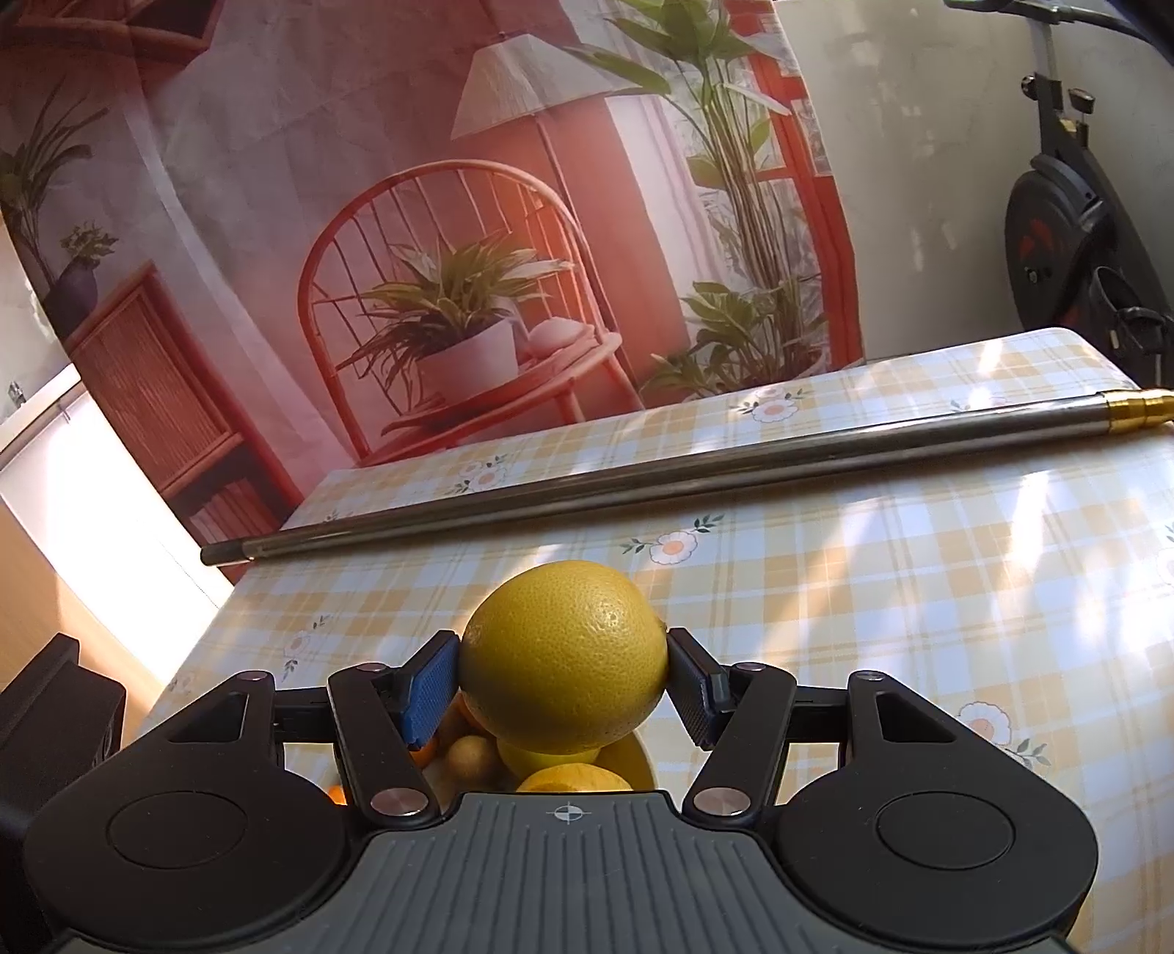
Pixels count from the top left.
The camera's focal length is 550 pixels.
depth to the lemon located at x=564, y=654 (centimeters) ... 11.0
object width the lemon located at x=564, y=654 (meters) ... 0.047
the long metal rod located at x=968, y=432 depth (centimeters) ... 27.2
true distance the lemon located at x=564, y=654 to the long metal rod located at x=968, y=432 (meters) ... 0.312
